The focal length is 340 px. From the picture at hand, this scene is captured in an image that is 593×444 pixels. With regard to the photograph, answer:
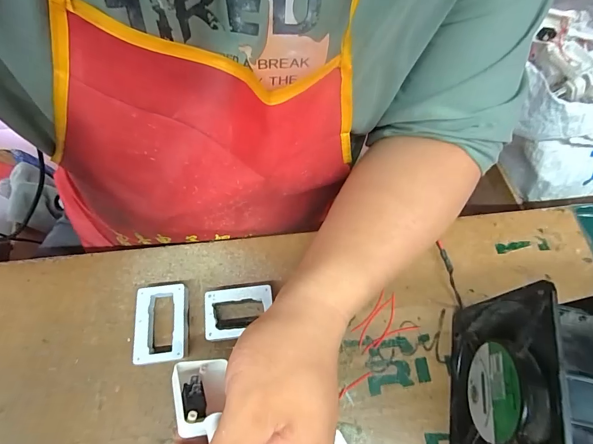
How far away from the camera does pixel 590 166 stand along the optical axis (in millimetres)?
425

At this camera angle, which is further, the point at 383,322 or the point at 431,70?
the point at 383,322

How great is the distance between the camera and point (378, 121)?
0.308 m

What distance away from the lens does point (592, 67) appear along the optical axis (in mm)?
447

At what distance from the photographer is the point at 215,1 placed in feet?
0.664

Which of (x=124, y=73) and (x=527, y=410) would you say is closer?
(x=527, y=410)

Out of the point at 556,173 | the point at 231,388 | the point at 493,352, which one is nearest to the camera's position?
the point at 231,388

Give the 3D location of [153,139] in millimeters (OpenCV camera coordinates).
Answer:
(-106, -61, 247)

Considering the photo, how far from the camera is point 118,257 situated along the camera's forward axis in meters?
0.314

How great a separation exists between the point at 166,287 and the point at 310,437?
179 mm

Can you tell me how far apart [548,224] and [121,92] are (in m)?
0.389

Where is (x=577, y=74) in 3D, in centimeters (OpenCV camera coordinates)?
(36.3, -19.2, 44.5)

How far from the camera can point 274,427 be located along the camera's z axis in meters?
0.161

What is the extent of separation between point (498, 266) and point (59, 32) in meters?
0.377

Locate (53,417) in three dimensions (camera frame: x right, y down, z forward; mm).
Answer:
(-189, 152, 258)

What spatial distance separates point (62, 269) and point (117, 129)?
158 mm

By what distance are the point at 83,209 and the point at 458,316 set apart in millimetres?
397

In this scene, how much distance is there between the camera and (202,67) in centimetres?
21.6

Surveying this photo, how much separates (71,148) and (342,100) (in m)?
0.218

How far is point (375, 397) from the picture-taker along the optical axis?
27.1 centimetres

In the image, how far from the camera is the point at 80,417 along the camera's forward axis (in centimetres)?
25.8

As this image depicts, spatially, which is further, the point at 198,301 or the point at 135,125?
the point at 198,301

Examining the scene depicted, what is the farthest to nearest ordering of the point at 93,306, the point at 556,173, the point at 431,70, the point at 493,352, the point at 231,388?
the point at 556,173
the point at 93,306
the point at 431,70
the point at 493,352
the point at 231,388
